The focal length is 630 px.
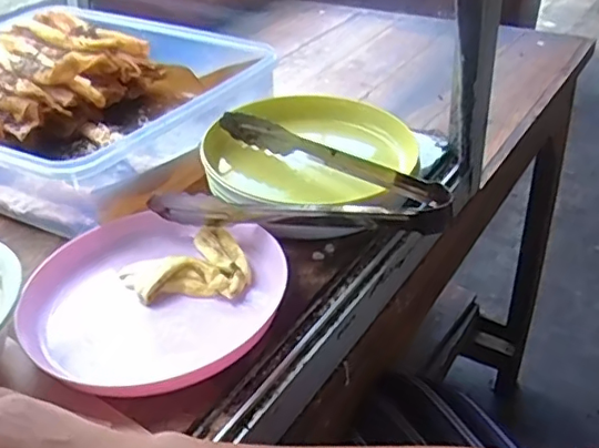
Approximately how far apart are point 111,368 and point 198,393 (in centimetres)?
6.2

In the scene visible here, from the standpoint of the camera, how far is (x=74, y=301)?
1.487 feet

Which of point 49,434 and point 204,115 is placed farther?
point 204,115

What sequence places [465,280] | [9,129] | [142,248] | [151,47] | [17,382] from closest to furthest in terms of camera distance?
[17,382], [142,248], [9,129], [151,47], [465,280]

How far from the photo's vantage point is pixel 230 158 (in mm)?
578

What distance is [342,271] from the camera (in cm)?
46.9

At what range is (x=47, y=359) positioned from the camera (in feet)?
1.28

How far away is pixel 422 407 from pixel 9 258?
1.079ft

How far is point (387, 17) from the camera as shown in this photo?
1.09 meters

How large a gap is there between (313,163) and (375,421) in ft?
0.73

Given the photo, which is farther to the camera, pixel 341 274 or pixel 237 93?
pixel 237 93

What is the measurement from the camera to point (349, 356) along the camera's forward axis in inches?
18.14

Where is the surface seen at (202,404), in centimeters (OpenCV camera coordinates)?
(-5.8, 10.7, 37.3)

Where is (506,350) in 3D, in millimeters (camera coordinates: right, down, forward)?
(416, 255, 1266)

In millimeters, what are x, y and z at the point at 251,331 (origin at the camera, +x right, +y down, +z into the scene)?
(-31, 69, 406)

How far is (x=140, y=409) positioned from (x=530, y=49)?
0.78m

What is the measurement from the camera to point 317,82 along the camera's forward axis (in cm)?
88.7

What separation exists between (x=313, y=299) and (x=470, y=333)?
3.068 ft

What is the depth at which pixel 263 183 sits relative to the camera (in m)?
0.57

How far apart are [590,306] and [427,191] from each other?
4.253 feet

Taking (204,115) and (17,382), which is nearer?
(17,382)

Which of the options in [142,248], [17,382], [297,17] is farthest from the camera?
[297,17]

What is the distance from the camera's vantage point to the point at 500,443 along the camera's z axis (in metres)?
0.48
